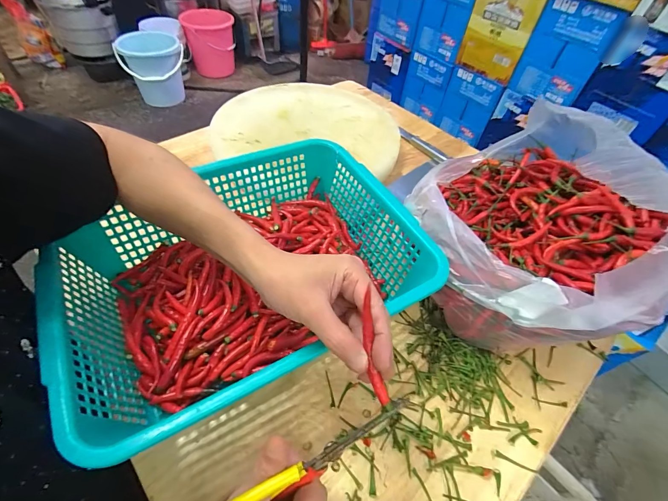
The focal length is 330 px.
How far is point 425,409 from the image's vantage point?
1.244ft

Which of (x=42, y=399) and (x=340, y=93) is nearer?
(x=42, y=399)

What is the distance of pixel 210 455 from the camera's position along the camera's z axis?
339mm

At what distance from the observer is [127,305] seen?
41.7 centimetres

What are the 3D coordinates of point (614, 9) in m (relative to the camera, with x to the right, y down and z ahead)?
(0.750, -0.644, 0.878)

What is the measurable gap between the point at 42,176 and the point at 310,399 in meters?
0.33

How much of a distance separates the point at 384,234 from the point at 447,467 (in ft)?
0.89

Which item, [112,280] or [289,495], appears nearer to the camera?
[289,495]

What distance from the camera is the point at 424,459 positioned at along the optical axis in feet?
1.14

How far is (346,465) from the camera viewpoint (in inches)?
13.41

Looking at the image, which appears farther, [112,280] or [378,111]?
[378,111]

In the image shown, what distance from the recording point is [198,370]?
1.209ft

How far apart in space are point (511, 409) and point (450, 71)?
1.35m

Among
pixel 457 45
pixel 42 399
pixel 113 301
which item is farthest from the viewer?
pixel 457 45

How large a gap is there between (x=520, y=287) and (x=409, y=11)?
4.715ft

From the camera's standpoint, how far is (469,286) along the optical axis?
35.7 cm

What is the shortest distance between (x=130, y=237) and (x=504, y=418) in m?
0.52

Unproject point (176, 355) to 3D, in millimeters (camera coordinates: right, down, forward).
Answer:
(-175, 116, 364)

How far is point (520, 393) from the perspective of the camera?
15.76 inches

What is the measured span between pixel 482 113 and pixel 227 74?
6.423ft

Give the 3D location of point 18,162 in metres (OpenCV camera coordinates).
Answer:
(-0.250, -0.070, 0.261)

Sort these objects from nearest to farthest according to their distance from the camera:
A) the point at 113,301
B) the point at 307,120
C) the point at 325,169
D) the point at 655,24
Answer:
the point at 113,301 → the point at 325,169 → the point at 307,120 → the point at 655,24

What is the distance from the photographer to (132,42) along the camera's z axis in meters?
1.92
